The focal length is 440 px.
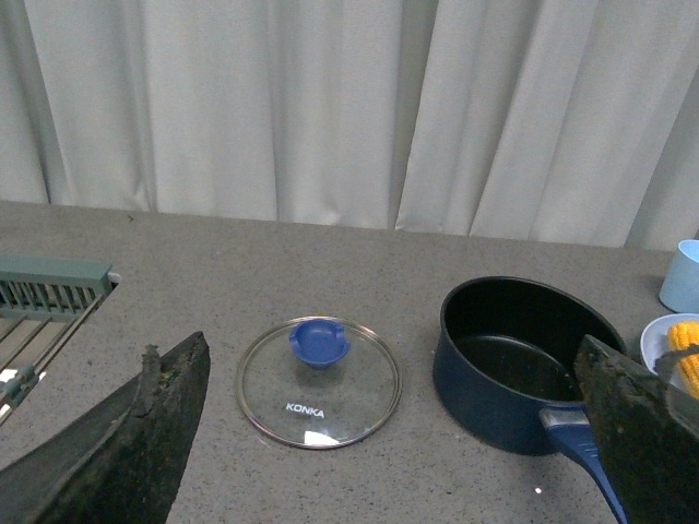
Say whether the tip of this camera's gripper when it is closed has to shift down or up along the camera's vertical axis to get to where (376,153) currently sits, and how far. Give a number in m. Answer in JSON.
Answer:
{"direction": "up", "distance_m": 0.192}

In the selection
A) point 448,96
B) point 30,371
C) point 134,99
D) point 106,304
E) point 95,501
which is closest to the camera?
point 95,501

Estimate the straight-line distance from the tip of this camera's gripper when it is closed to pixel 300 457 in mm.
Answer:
315

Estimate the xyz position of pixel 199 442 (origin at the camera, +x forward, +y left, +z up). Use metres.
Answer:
(0.383, 0.132, -0.153)

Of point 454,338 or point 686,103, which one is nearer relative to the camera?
point 454,338

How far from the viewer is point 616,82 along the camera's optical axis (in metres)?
0.59

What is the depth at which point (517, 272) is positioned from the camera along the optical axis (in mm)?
650

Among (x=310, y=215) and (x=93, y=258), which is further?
(x=310, y=215)

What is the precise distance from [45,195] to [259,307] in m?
0.48

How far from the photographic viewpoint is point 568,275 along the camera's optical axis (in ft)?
2.14

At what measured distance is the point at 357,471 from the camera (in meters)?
0.37

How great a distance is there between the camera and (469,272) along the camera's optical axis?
0.64 metres

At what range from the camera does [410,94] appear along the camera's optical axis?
61.9 centimetres

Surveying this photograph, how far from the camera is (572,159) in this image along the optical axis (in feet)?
2.17

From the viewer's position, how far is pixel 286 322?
0.51m

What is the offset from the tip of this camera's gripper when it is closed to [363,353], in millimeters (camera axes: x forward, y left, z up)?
(385, -6, -75)

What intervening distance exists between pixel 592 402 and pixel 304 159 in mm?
631

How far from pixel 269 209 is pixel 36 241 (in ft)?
1.14

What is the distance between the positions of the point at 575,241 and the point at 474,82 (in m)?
0.33

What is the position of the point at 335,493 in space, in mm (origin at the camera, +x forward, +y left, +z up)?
(352, 11, -183)

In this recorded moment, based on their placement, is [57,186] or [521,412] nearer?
[521,412]

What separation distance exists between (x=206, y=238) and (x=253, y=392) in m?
0.32

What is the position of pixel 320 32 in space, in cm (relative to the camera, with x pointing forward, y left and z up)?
(57.3, 3.8, 31.3)

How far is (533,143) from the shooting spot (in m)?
0.63

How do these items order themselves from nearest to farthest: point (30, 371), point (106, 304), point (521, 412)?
point (521, 412) → point (30, 371) → point (106, 304)

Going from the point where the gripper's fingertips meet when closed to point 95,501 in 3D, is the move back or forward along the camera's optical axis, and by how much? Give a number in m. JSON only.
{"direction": "back", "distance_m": 0.040}

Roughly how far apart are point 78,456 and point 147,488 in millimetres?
17
